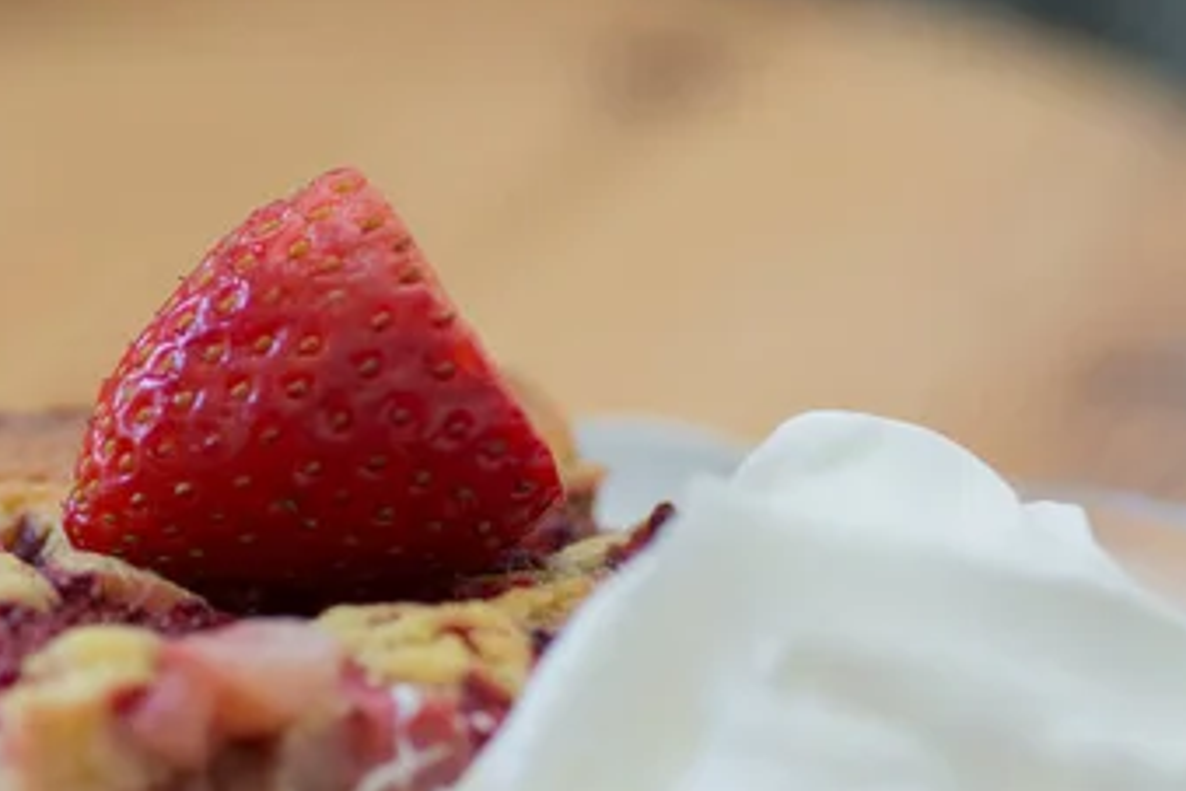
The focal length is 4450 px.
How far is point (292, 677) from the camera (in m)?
0.319
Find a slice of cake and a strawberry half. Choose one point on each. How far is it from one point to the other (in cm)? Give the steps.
Slice of cake: pixel (134, 694), depth ≈ 31.4 cm
Strawberry half: pixel (309, 418), depth ≈ 33.9 cm
Gap across the image ≈ 2.4 cm
Depth gap = 33.9 − 31.4 = 2.5 cm
Total distance = √(gap across the image² + depth gap²) = √(2.4² + 2.5²) = 3.5 cm
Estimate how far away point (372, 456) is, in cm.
34.0
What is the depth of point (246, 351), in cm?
34.1
